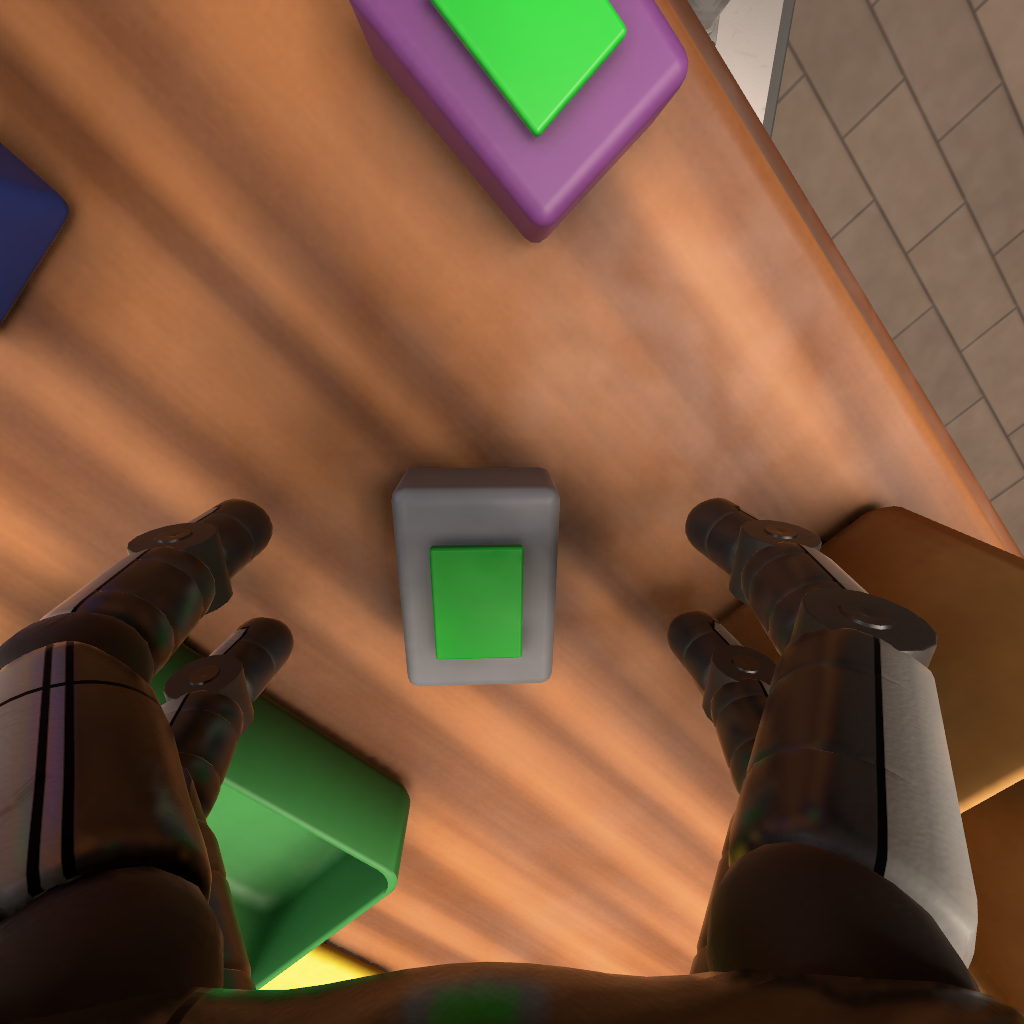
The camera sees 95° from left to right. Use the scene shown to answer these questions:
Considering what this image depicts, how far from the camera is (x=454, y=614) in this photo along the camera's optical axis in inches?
5.14

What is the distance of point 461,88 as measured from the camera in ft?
0.301

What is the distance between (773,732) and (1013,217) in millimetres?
1199

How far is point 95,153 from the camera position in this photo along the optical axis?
0.372 ft

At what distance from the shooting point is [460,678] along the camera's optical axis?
0.471 feet

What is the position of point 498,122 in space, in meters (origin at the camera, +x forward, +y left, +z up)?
(0.094, 0.003, 0.079)

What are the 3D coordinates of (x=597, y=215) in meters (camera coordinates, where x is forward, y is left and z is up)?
(0.123, -0.023, 0.079)

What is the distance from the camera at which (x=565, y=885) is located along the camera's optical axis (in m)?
0.223

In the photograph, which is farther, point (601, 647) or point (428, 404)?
point (601, 647)

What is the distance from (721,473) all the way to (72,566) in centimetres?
21.4

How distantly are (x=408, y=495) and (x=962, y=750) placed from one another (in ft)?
0.442

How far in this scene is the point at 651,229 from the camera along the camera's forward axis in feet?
0.410

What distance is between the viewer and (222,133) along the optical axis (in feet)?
0.371

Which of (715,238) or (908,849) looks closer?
(908,849)

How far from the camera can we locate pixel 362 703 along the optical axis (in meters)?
0.178

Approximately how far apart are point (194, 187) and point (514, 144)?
0.274ft

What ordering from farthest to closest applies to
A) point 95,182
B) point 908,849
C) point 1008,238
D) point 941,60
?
point 1008,238, point 941,60, point 95,182, point 908,849

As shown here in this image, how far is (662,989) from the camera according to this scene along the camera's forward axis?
3.2 cm

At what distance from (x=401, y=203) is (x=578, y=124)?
4.9 centimetres

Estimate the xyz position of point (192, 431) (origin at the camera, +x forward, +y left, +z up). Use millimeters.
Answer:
(138, 95, 24)

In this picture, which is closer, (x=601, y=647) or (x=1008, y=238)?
(x=601, y=647)

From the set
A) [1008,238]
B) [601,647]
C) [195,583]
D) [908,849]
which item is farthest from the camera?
[1008,238]
